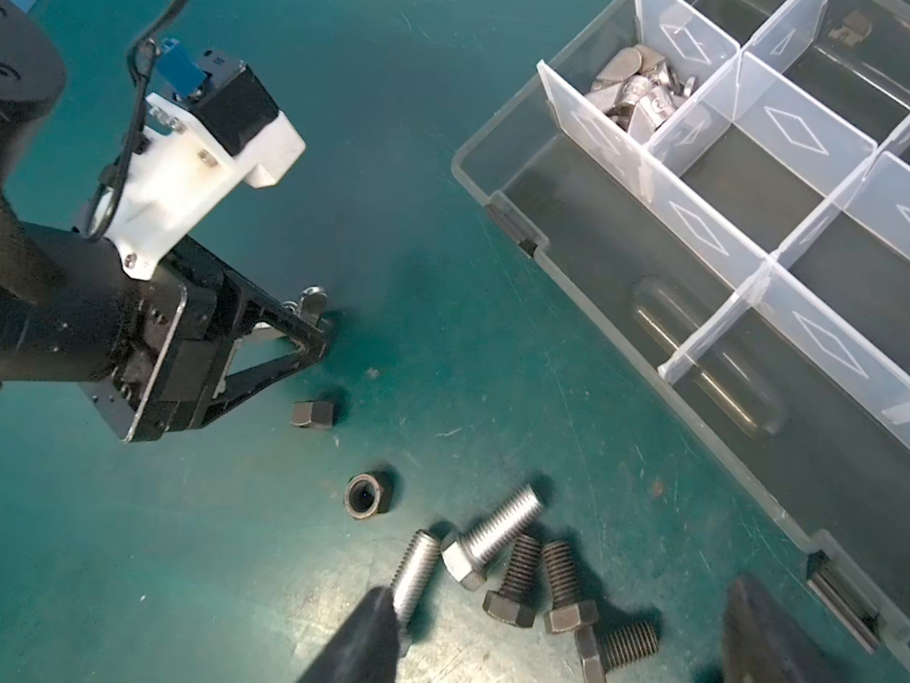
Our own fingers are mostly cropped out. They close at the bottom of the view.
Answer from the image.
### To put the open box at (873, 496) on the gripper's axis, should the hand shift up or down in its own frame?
down

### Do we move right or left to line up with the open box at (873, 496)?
right

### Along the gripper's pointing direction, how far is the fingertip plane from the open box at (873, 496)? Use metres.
0.117

